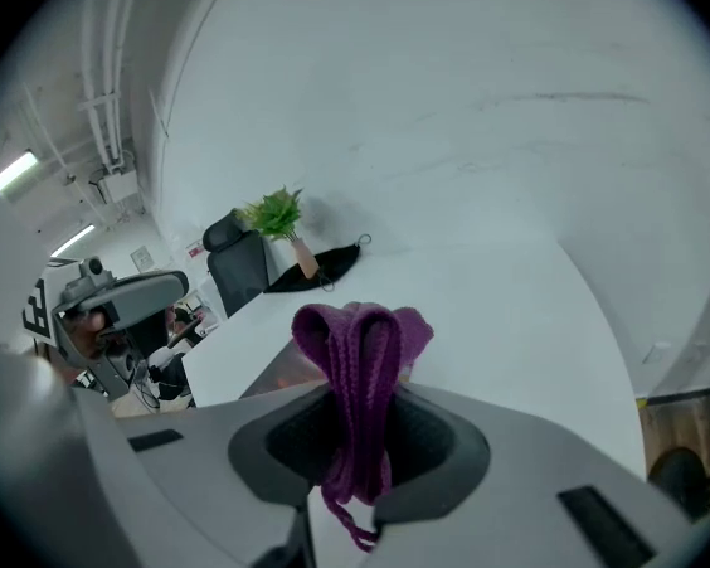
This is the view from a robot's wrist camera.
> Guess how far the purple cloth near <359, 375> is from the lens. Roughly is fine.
8 centimeters.
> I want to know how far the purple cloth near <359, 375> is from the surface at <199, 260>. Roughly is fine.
182 centimeters.
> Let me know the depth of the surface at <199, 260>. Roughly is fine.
134 centimeters.
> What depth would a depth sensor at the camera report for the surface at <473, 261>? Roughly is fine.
36 centimeters.
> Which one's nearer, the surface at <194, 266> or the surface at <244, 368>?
The surface at <244, 368>.
